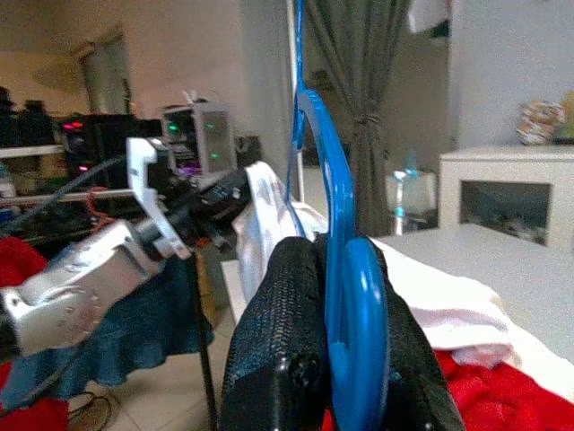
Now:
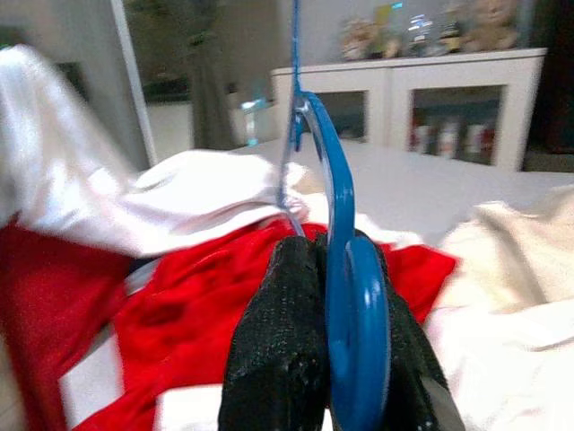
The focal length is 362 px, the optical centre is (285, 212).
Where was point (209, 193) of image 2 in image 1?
hidden
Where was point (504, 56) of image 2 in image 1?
out of view
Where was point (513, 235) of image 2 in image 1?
out of view
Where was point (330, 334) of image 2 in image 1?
on the gripper
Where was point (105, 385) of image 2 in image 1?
out of view
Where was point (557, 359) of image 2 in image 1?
out of view
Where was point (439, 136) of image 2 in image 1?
out of view
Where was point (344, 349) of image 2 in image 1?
on the gripper
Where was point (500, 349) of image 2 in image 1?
out of view
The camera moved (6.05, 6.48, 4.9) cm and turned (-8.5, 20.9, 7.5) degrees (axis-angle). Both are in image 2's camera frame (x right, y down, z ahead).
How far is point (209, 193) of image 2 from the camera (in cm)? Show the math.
In image 1: hidden, so can't triangulate
Depth ~ 39.4 cm
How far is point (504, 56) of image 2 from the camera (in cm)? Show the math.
In image 1: out of view, so can't triangulate
Depth ~ 91.9 cm
